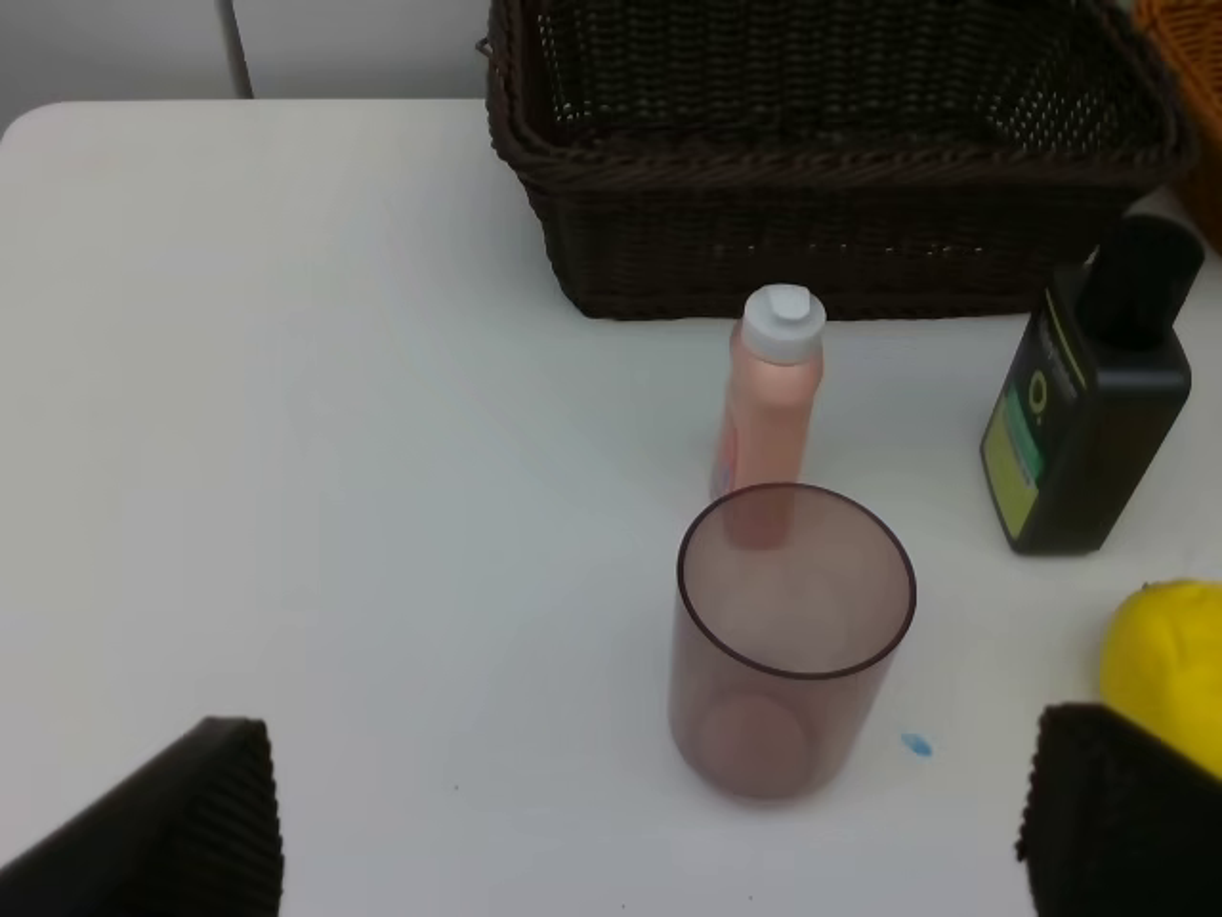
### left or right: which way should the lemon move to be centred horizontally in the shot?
left

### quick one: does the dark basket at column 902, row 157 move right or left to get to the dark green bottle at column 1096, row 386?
right

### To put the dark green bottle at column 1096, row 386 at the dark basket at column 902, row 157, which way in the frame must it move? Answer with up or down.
up

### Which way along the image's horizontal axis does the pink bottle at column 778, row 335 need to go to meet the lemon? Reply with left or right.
right

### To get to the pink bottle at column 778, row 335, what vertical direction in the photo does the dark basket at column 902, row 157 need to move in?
down

